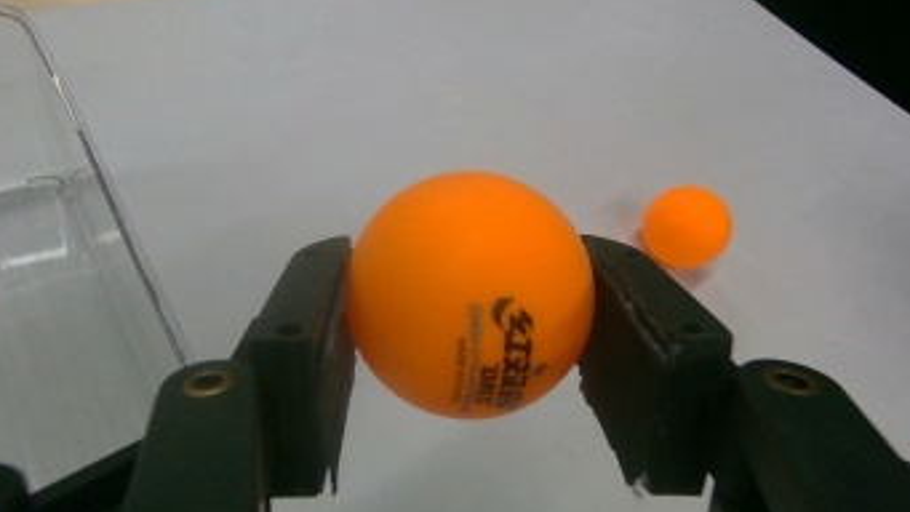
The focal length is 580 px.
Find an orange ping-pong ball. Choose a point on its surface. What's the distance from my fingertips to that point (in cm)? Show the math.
Where the fingertips would meet: at (458, 286), depth ≈ 11.4 cm
Orange ping-pong ball: at (473, 297), depth ≈ 6.9 cm
Forward = object depth − fingertip depth = 6.9 − 11.4 = -4.5 cm
Right of the fingertips ≈ -0.2 cm
Down from the fingertips ≈ -0.2 cm
Total distance = √(forward² + right² + down²) = √((-4.5)² + (-0.2)² + (-0.2)²) = 4.5 cm
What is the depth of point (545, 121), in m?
0.336
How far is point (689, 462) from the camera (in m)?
0.071
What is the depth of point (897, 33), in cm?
72.0
